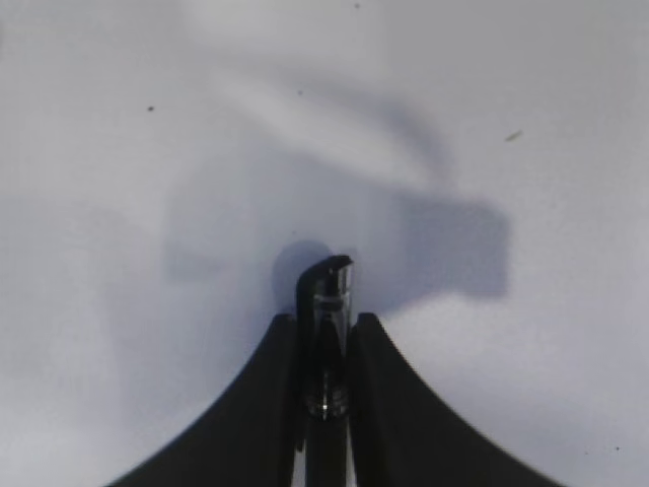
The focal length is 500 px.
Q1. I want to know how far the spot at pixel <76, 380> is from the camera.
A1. The camera's distance to the spot at pixel <76, 380> comes out to 12.4 centimetres.

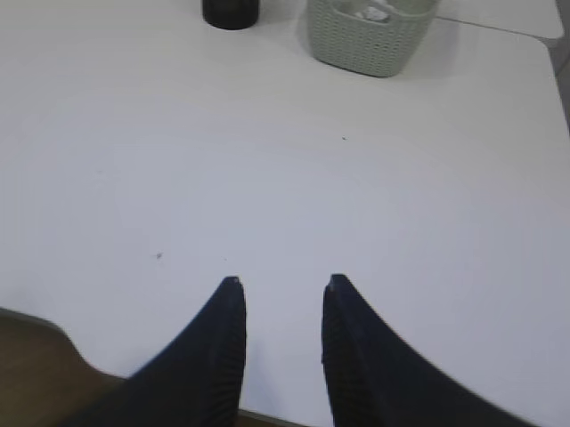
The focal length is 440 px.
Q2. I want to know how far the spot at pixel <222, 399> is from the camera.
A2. The camera's distance to the spot at pixel <222, 399> comes out to 8.0 centimetres.

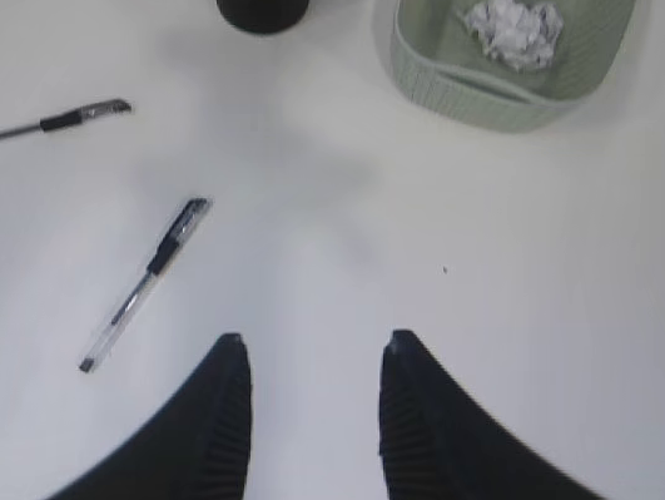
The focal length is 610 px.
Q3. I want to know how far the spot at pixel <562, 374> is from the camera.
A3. The camera's distance to the spot at pixel <562, 374> comes out to 45.7 centimetres.

